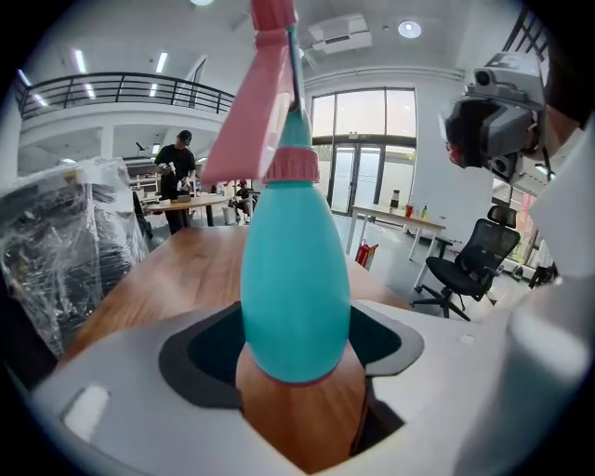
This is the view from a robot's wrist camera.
Operator: the camera and point (323, 310) less than 2 in apart? Reply YES or NO.
Robot: NO.
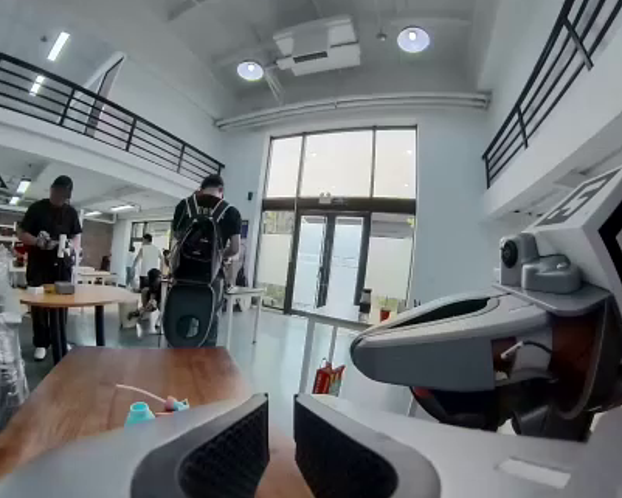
Operator: the camera and point (207, 301) less than 99 in apart? Reply YES or NO.
Robot: YES.
